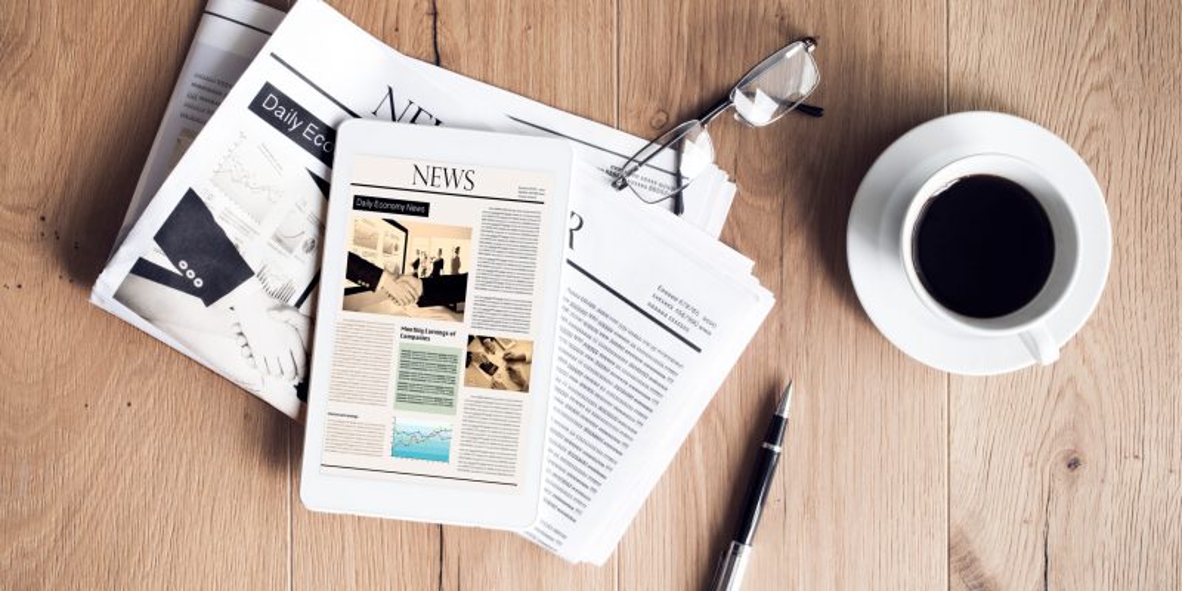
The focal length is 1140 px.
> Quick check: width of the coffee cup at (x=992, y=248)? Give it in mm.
Approximately 93mm.
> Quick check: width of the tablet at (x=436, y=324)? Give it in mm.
Approximately 132mm.
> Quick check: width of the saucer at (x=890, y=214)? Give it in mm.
Approximately 142mm.
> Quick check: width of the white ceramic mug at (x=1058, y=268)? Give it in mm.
Approximately 89mm.
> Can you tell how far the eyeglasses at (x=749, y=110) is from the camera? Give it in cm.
I'd estimate 63.5cm.
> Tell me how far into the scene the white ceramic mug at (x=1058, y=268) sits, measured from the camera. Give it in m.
0.585m from the camera.
